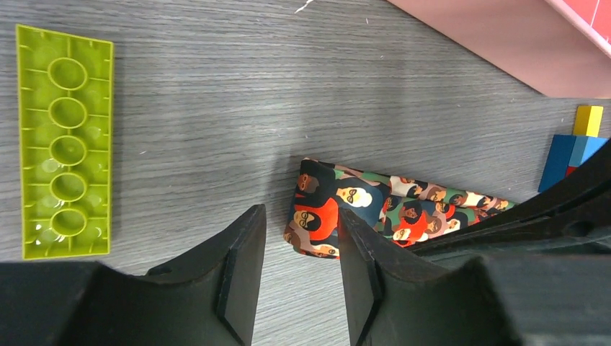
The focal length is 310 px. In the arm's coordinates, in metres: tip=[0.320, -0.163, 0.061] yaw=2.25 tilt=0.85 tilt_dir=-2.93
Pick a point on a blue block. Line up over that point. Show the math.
Blue block: pixel (563, 142)
Where the gripper would land: (265, 194)
Offset right in the image ~ 0.319 m
Offset up in the image ~ 0.027 m
Image right, in the arm's axes = (cos(yaw), sin(yaw)) = (cos(2.25), sin(2.25)) = (-0.628, 0.778)
Image up, in the arm's axes = (-sin(yaw), cos(yaw)) = (-0.778, -0.628)
Move = offset right * image right + offset up * image up = 0.319 * (-0.628, 0.778) + 0.027 * (-0.778, -0.628) = (-0.221, 0.231) m
New position = tip + move = (0.320, -0.163) + (-0.221, 0.231) = (0.099, 0.068) m
Length of the move = sqrt((-0.221)**2 + 0.231**2) = 0.320 m
Lined up before moving (within 0.02 m)? 0.320 >= 0.02, so no
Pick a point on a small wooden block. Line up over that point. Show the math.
Small wooden block: pixel (589, 118)
Where the gripper would land: (265, 194)
Offset right in the image ~ 0.359 m
Offset up in the image ~ 0.051 m
Image right, in the arm's axes = (cos(yaw), sin(yaw)) = (cos(2.25), sin(2.25)) = (-0.628, 0.778)
Image up, in the arm's axes = (-sin(yaw), cos(yaw)) = (-0.778, -0.628)
Move = offset right * image right + offset up * image up = 0.359 * (-0.628, 0.778) + 0.051 * (-0.778, -0.628) = (-0.265, 0.247) m
New position = tip + move = (0.320, -0.163) + (-0.265, 0.247) = (0.055, 0.084) m
Length of the move = sqrt((-0.265)**2 + 0.247**2) = 0.362 m
Lined up before moving (within 0.02 m)? 0.362 >= 0.02, so no
